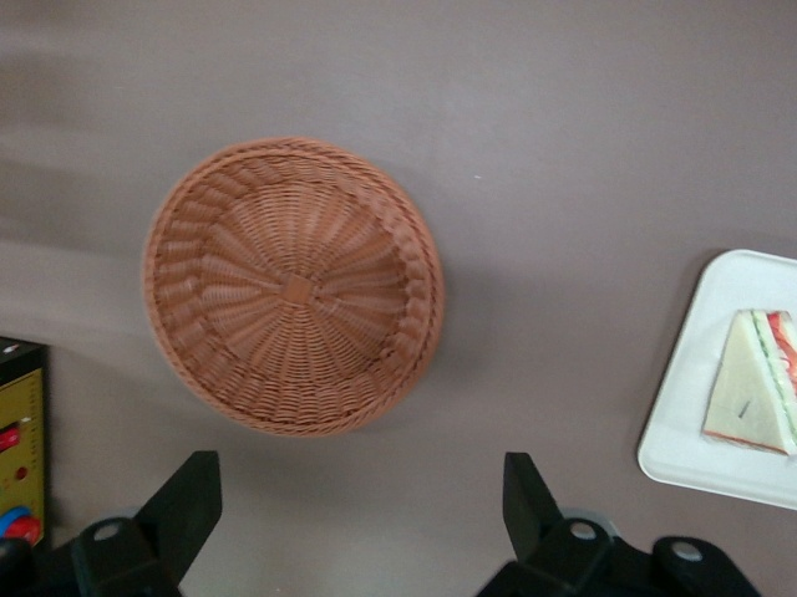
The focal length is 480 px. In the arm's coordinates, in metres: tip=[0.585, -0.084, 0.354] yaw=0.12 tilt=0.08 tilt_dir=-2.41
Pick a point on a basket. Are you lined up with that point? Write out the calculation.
Basket: pixel (293, 286)
Where the gripper would land: (409, 287)
Error right in the image ≈ -0.122 m
Error up in the image ≈ 0.000 m
Image right, in the arm's axes = (cos(yaw), sin(yaw)) = (cos(0.12), sin(0.12)) = (0.993, 0.120)
Image up, in the arm's axes = (-sin(yaw), cos(yaw)) = (-0.120, 0.993)
Move = error right × image right + error up × image up = -0.122 × (0.993, 0.120) + 0.000 × (-0.120, 0.993) = (-0.121, -0.015) m
Goal = tip + move = (0.585, -0.084) + (-0.121, -0.015) = (0.464, -0.099) m
Distance to move = √((-0.121)² + (-0.015)²) = 0.122 m
Lined up (within 0.02 m)? 0.122 ≥ 0.02, so no
